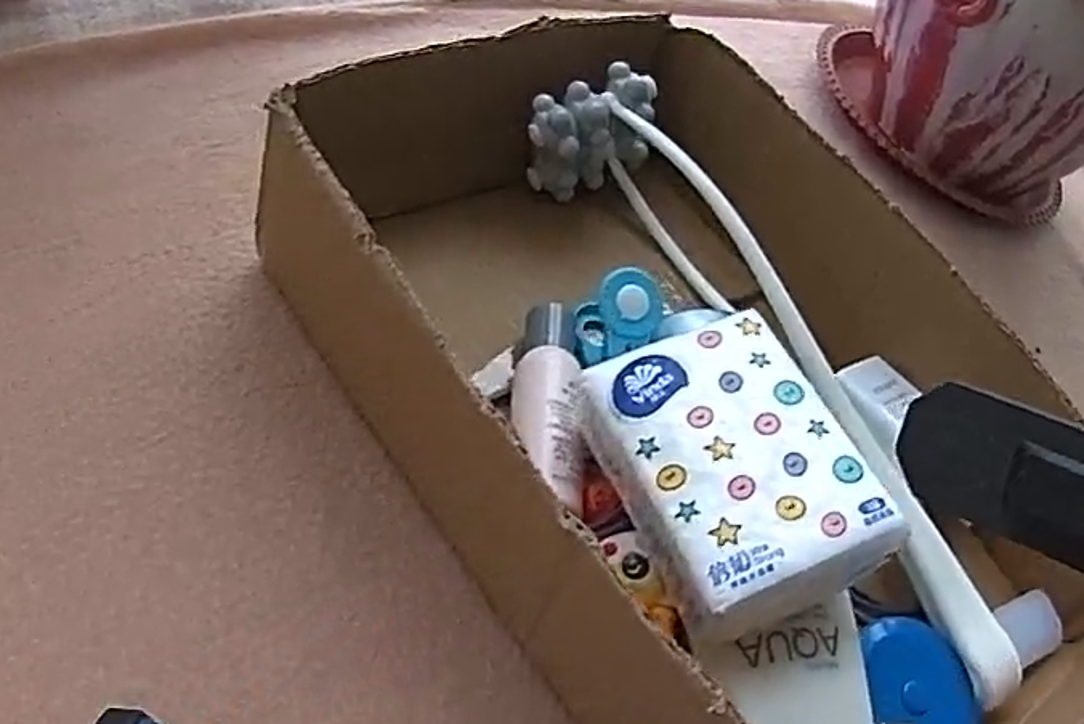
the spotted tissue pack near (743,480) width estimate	0.055m
